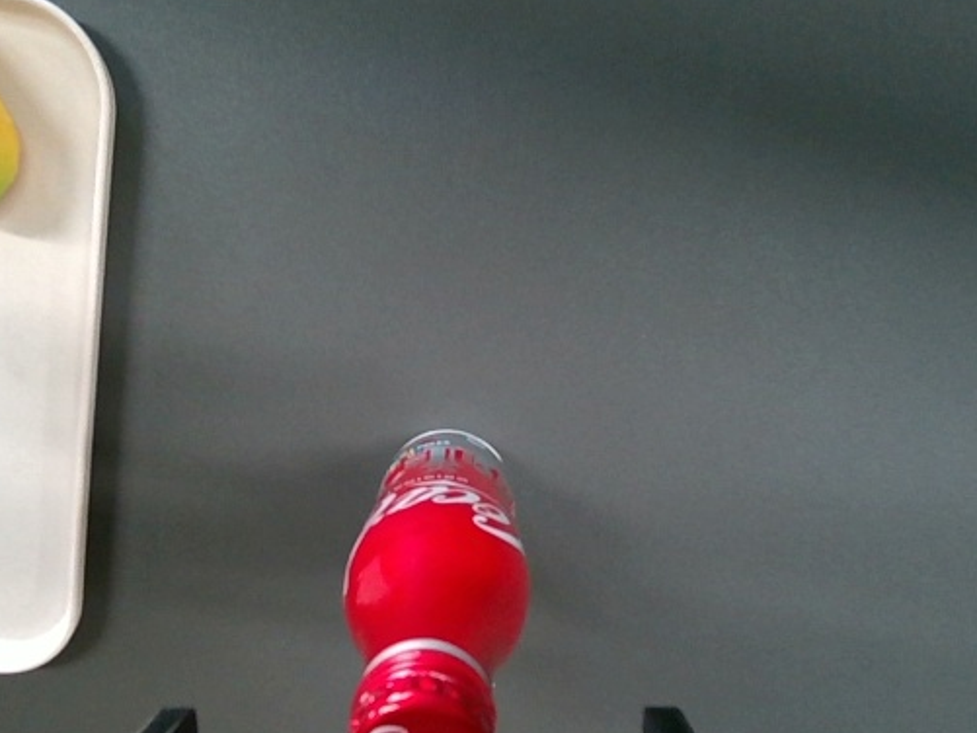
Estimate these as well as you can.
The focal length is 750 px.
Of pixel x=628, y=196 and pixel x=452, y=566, pixel x=452, y=566 is higher.
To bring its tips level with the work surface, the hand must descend 0.165 meters.
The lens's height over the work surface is 0.304 meters.
